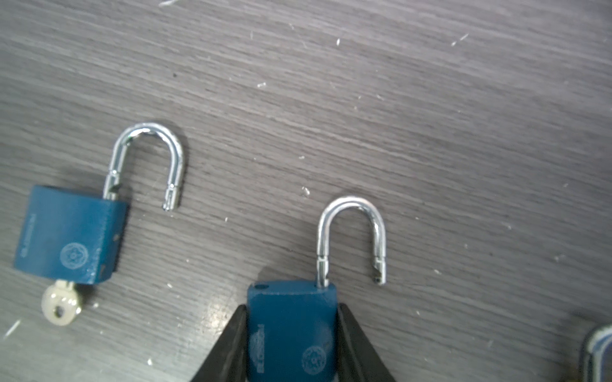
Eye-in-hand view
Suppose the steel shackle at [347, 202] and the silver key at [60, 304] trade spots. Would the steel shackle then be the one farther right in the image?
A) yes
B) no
B
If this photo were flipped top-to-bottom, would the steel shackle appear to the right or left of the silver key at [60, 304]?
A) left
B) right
B
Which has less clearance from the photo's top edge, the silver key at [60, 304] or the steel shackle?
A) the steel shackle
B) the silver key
A
